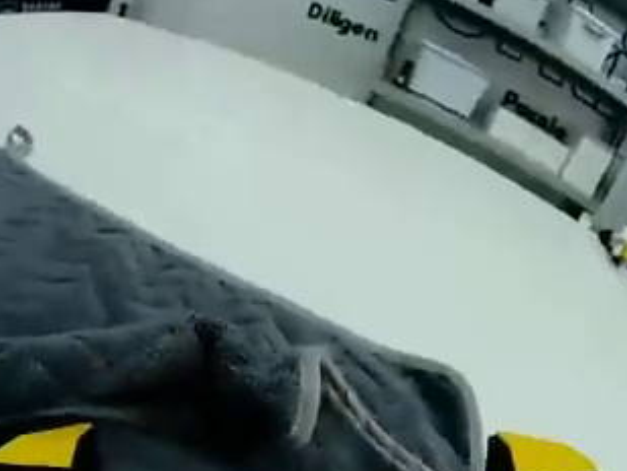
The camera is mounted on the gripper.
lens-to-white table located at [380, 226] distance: 15.7 in.
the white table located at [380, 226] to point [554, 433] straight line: 9.4 in.
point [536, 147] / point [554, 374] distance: 80.2 in.
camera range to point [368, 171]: 20.7 in.
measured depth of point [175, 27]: 97.2 in.
